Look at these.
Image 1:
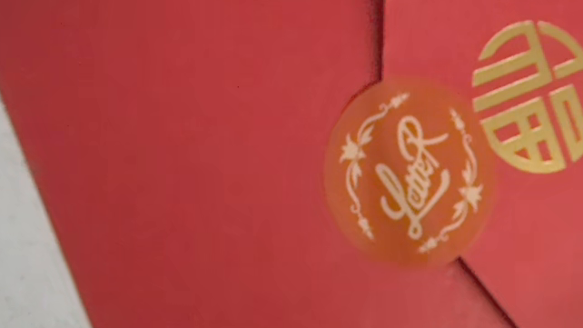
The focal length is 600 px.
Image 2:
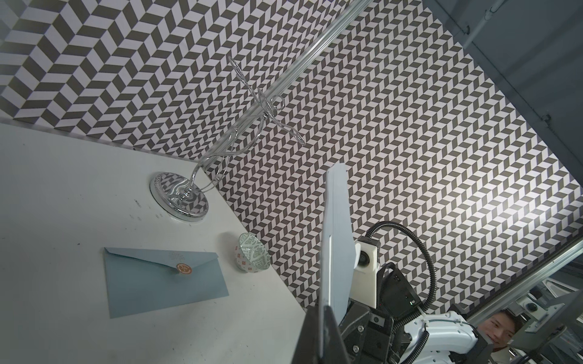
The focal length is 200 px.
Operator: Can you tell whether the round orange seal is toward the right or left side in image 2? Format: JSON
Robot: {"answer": "left"}
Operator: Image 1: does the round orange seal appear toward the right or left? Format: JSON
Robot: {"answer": "right"}
